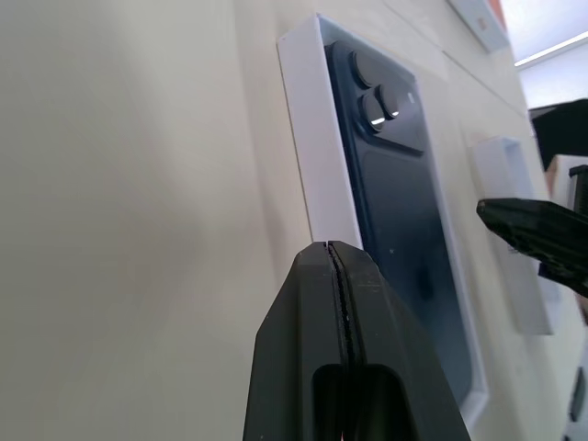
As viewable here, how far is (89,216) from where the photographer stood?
8.1cm

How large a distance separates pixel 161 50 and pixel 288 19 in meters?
0.075

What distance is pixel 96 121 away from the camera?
3.41 inches

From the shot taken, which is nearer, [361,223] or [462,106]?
[361,223]

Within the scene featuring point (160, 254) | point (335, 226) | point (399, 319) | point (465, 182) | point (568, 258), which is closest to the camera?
point (399, 319)

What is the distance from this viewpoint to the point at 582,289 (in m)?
0.217

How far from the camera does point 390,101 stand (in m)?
0.163

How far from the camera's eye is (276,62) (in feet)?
0.478

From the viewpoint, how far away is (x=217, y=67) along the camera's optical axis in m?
0.120

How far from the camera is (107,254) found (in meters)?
0.083

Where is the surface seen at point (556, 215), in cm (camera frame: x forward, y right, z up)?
(20.0, 14.6, 0.4)

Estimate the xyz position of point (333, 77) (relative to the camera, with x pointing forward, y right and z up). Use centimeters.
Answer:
(13.9, 1.5, 5.6)

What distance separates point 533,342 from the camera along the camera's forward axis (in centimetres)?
35.8

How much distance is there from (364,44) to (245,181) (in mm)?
93

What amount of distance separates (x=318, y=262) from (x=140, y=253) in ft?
0.144

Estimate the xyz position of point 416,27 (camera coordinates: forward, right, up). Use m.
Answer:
(0.288, 0.099, 0.157)

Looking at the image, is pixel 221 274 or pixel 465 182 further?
pixel 465 182

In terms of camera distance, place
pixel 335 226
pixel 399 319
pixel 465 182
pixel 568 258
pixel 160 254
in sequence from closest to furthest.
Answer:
pixel 399 319 < pixel 160 254 < pixel 335 226 < pixel 568 258 < pixel 465 182

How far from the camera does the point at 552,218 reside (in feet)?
0.656

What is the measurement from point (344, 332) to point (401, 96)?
0.148 metres

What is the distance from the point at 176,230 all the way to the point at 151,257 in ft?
0.033

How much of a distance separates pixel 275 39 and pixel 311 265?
111 millimetres
